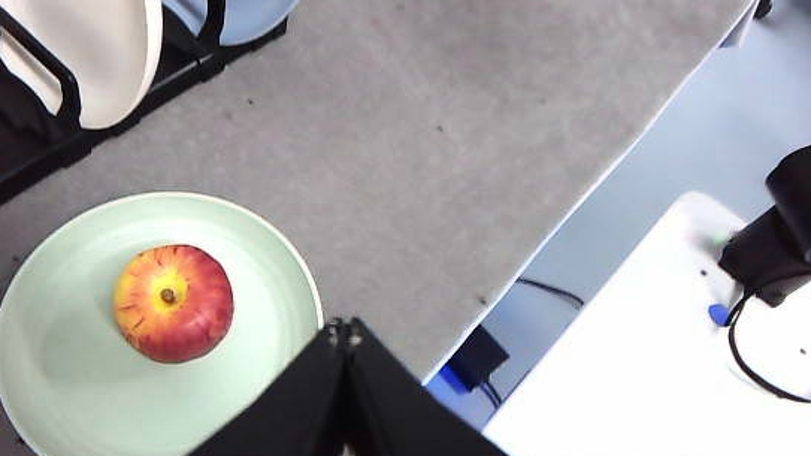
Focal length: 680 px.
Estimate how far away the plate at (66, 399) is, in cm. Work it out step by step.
Real size ~ 19.7 cm
Edges: (14, 428), (269, 224)
Apparent size = sqrt((269 - 14)**2 + (428 - 224)**2) = 327 px
Distance = focal length * real size / apparent size = 680 * 19.7 / 327 = 41.0 cm
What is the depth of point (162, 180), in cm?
51.3
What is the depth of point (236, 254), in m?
0.478
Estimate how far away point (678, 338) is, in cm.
52.0
